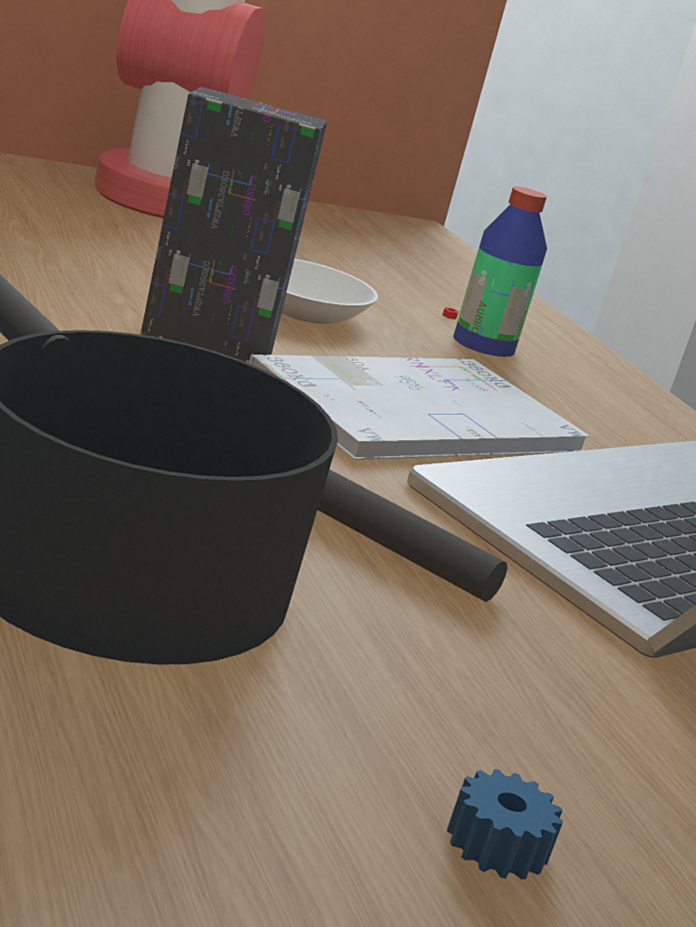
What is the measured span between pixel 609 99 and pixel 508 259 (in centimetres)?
221.1

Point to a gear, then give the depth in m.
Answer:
(505, 824), 0.540 m

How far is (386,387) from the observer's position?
1.002 meters

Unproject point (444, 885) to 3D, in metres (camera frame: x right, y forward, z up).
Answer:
(0.037, 0.531, -0.162)

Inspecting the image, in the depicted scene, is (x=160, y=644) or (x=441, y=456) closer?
(x=160, y=644)

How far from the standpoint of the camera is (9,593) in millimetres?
618

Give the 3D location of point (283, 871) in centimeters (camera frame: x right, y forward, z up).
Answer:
(-2.4, 51.5, -15.2)

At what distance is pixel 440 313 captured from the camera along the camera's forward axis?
49.93 inches

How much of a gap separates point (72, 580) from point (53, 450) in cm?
5.9

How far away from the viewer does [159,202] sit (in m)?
1.324

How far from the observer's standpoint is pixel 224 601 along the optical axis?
0.621m

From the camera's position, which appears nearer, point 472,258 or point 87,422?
point 87,422

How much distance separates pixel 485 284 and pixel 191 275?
0.950 ft

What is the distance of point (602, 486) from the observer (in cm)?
93.0

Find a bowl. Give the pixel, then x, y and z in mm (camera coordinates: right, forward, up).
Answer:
[325, 290], at (-19, 1201, 150)

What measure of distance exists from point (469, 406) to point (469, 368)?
0.290 ft

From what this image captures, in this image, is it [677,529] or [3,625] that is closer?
[3,625]

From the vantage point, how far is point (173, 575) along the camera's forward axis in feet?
1.975

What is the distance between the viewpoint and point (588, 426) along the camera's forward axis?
1.076 meters
